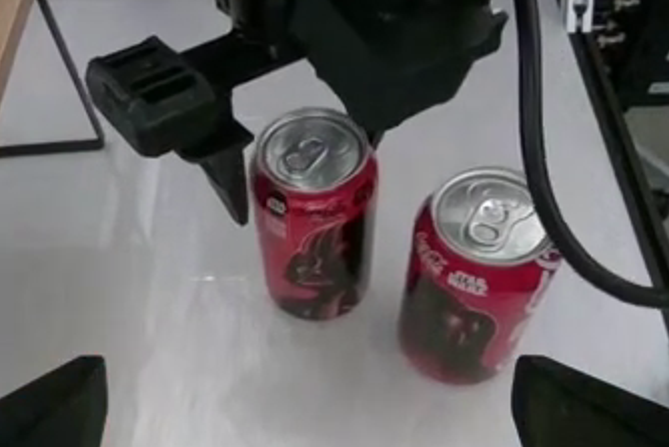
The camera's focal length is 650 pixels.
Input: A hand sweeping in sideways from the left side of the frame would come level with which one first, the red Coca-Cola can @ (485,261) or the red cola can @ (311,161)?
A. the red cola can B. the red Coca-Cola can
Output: A.
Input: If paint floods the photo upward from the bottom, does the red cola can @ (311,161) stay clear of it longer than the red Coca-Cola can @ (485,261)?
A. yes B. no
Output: A.
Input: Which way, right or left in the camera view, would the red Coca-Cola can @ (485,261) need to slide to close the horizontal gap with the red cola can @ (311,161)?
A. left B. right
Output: A.
